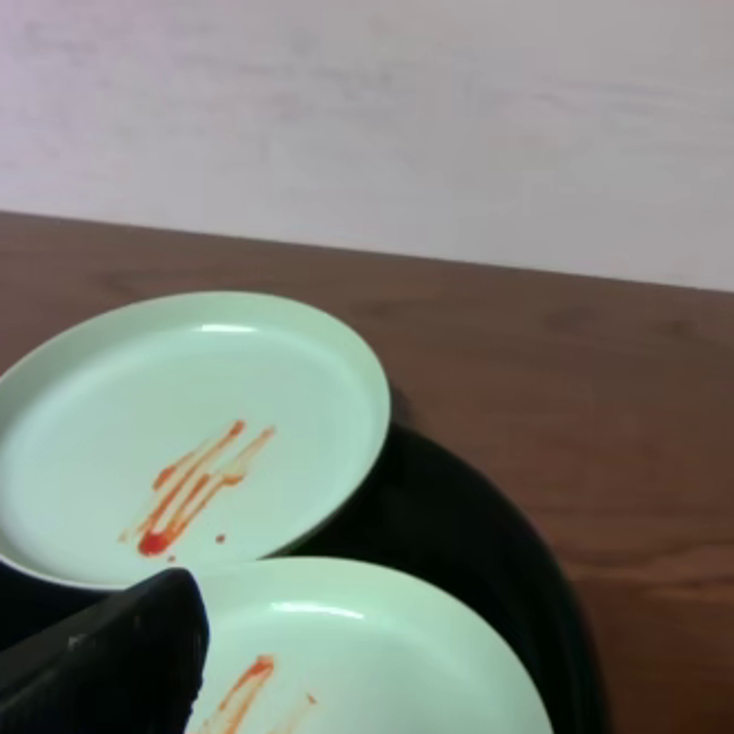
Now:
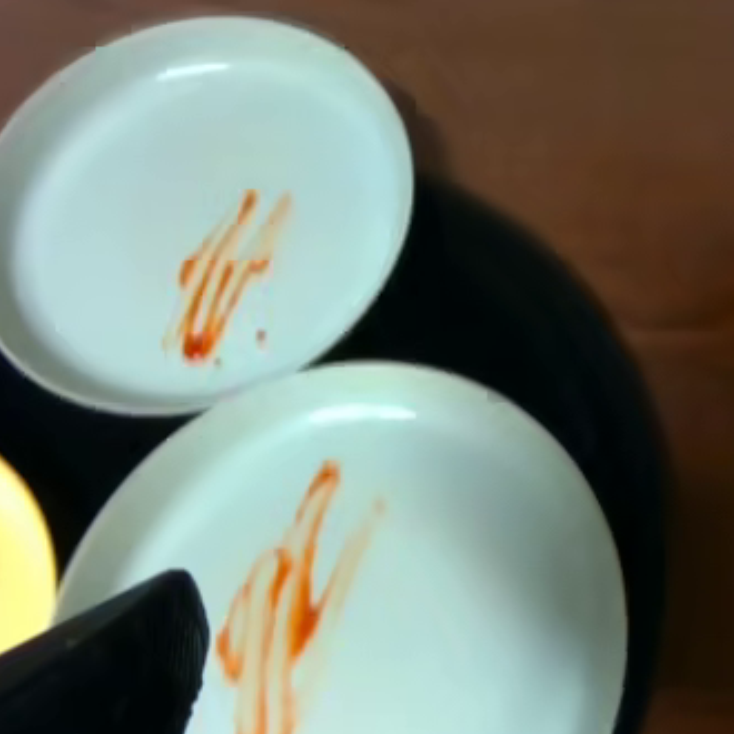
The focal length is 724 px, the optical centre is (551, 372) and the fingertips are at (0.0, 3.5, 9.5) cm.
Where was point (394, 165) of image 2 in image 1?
[373, 413]
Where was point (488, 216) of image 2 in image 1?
[447, 463]
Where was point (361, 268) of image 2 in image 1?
[327, 489]
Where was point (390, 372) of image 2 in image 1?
[348, 569]
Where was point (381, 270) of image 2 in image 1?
[347, 488]
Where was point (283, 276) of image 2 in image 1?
[252, 491]
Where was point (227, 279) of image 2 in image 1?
[200, 488]
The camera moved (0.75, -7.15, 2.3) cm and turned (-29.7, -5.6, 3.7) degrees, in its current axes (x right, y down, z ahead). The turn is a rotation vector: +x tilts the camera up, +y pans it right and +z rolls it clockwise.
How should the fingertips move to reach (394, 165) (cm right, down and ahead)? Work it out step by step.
In image 1: (373, 413)
Lens distortion: small
Corrected for the turn = (373, 413) rotated by (29.7, 5.6, -3.7) degrees = (423, 26)
Disparity in y = 26 - 165 = -139 px
Pixels from centre = 26 - 372 = -346 px
Depth = (focal length · move down - pixels from centre · move ahead) / disparity = (724 · (-7.15) - (-346) · 2.3) / (-139) = (-5176.6 - (-795.8)) / (-139) = -4380.8 / (-139) = 31.5 cm
Right of the camera = (x - centre x) · depth / focal length = (394 - 551) · 31.5 / 724 = -6.8 cm
Down from the camera = (y - centre y) · depth / focal length = (165 - 372) · 31.5 / 724 = -9.0 cm
From the fingertips = (right, down, depth) - fingertips = (-6.8, -9.0, 31.5) - (0.0, 3.5, 9.5) = (-6.8, -12.5, 22.0) cm
Between the fingers? no
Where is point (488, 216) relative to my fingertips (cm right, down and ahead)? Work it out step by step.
In image 1: (447, 463)
Lens distortion: small
Corrected for the turn = (447, 463) rotated by (29.7, 5.6, -3.7) degrees = (509, 77)
Disparity in y = 77 - 216 = -139 px
Pixels from centre = 77 - 372 = -295 px
Depth = (focal length · move down - pixels from centre · move ahead) / disparity = (724 · (-7.15) - (-295) · 2.3) / (-139) = (-5176.6 - (-678.5)) / (-139) = -4498.1 / (-139) = 32.4 cm
Right of the camera = (x - centre x) · depth / focal length = (488 - 551) · 32.4 / 724 = -2.8 cm
Down from the camera = (y - centre y) · depth / focal length = (216 - 372) · 32.4 / 724 = -7.0 cm
From the fingertips = (right, down, depth) - fingertips = (-2.8, -7.0, 32.4) - (0.0, 3.5, 9.5) = (-2.8, -10.5, 22.9) cm
Between the fingers? no
